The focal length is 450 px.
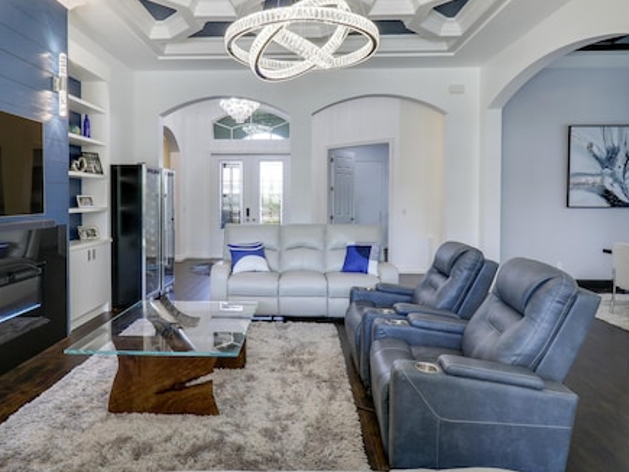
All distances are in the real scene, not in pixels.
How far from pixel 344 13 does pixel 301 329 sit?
2811 millimetres

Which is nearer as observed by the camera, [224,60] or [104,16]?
[104,16]

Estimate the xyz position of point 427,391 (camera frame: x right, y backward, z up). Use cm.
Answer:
(46, -193, -64)

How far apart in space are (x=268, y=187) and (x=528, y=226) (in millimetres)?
5080

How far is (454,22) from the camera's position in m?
4.79

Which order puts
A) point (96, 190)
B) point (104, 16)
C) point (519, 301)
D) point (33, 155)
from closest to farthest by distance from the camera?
1. point (519, 301)
2. point (33, 155)
3. point (104, 16)
4. point (96, 190)

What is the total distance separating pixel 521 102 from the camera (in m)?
6.36

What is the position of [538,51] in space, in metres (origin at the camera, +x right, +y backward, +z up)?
(2.21, -4.57, 1.84)

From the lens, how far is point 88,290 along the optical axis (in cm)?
450

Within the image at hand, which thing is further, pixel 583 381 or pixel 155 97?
pixel 155 97

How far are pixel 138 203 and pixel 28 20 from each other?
7.53 feet

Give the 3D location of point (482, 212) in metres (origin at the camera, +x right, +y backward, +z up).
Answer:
(2.15, -6.01, 0.32)

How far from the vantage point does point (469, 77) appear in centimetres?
596

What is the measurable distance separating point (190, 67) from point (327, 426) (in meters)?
4.83

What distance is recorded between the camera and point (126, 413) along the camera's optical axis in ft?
8.49

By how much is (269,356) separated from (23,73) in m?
2.92

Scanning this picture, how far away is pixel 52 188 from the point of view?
369cm

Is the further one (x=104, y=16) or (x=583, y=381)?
(x=104, y=16)

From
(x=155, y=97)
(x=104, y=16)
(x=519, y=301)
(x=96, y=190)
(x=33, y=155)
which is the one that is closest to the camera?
(x=519, y=301)

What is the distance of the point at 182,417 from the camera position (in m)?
2.58

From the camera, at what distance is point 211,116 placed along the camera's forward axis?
9213 mm

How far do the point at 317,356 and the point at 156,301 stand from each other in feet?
4.57

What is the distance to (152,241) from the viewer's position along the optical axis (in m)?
5.58
